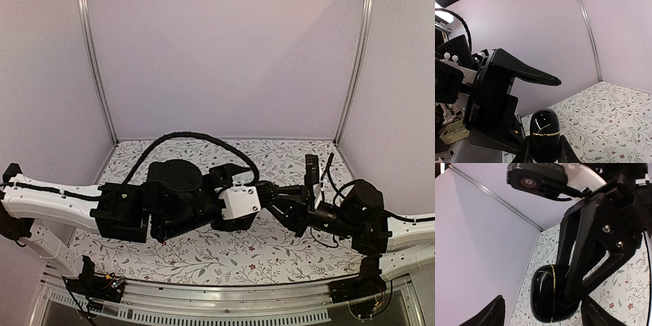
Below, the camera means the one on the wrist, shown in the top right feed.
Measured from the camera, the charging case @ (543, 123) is 7.2 centimeters away.
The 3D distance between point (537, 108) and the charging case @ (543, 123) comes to 77.3 centimeters.
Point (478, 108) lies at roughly 12.8 centimeters from the camera.
